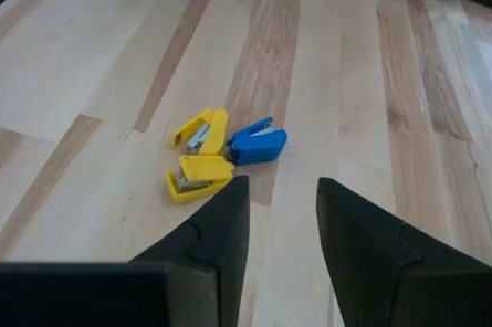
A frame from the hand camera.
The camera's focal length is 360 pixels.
(1) Robot, is the yellow stapler at pixel x=203, y=173 under 8 cm from your finger tips? Reply YES or NO.
Solution: NO
(2) Tell the distance of the fingers tips to the blue stapler at pixel x=255, y=144.
Solution: 12.2 cm
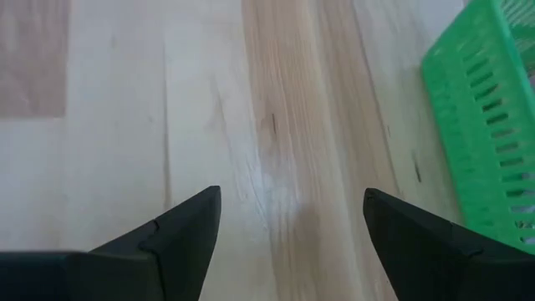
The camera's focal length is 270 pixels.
(3) Robot, is the green basket at pixel x=478, y=63 under 6 cm from your finger tips? Reply YES or NO.
Solution: NO
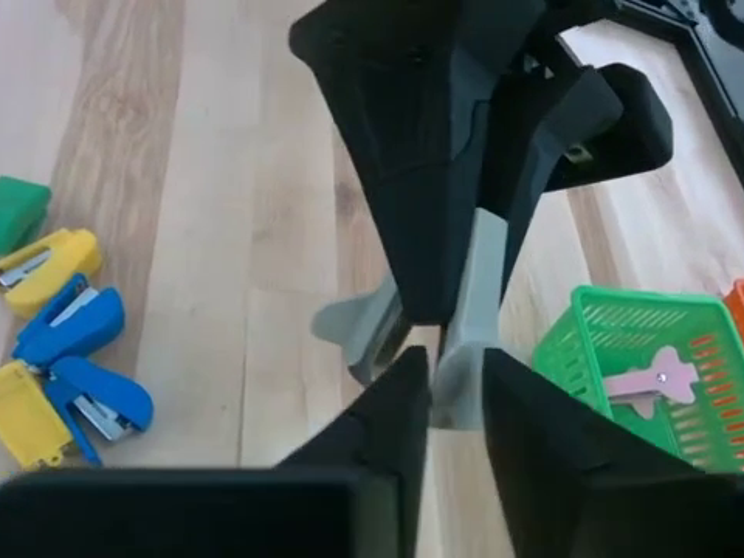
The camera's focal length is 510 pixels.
(4) Robot, is the small blue stapler at pixel x=78, y=323 under 9 cm from your finger tips? Reply YES or NO.
Solution: NO
